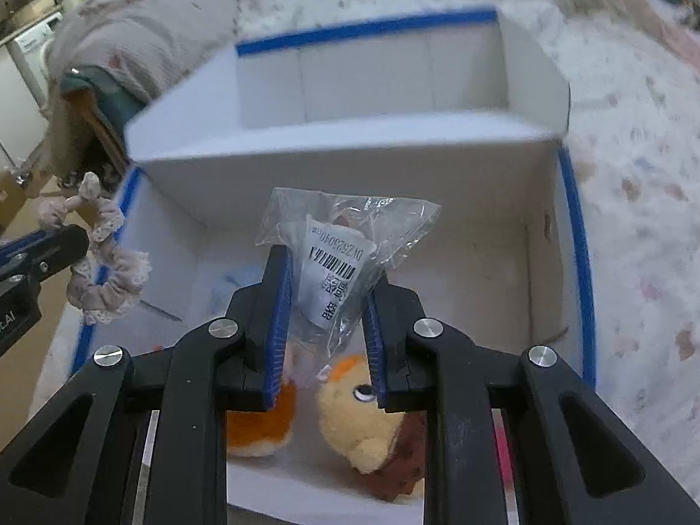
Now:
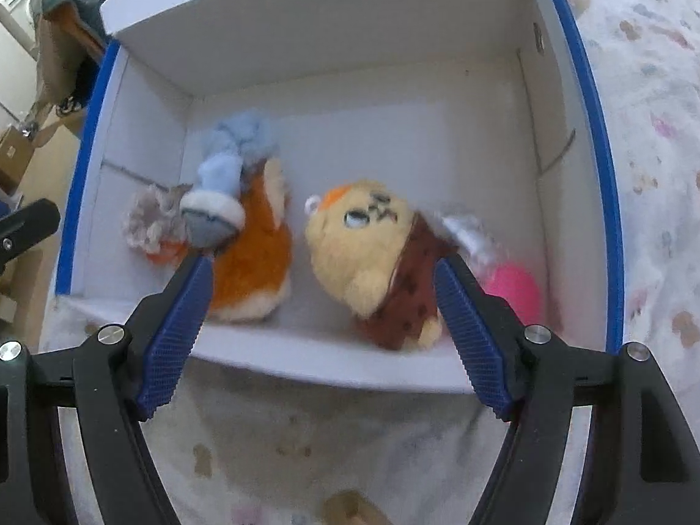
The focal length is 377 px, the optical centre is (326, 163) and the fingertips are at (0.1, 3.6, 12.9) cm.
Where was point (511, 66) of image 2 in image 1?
[517, 241]
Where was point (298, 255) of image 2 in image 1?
[304, 411]
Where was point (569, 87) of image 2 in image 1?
[568, 282]
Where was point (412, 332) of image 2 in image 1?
[406, 489]
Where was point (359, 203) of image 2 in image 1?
[366, 379]
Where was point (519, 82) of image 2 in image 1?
[522, 258]
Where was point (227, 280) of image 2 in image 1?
[238, 428]
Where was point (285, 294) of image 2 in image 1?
[288, 441]
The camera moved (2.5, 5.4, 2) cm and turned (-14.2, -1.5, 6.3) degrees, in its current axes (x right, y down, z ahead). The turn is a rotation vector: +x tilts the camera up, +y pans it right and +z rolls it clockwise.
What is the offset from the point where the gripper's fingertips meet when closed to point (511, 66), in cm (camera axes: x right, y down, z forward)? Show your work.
In image 1: (517, 241)
Lens distortion: too large to triangulate
Estimated depth ≈ 27.0 cm
Right of the camera ≈ 14.9 cm
Down from the camera ≈ -7.8 cm
Offset = (right, down, depth) - fingertips = (14.9, -7.8, 27.0) - (0.1, 3.6, 12.9) = (14.8, -11.4, 14.1) cm
Between the fingers? no
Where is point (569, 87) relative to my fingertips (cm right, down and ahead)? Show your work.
In image 1: (568, 282)
Lens distortion: too large to triangulate
Estimated depth ≈ 16.0 cm
Right of the camera ≈ 12.4 cm
Down from the camera ≈ -3.9 cm
Offset = (right, down, depth) - fingertips = (12.4, -3.9, 16.0) - (0.1, 3.6, 12.9) = (12.3, -7.5, 3.1) cm
Between the fingers? no
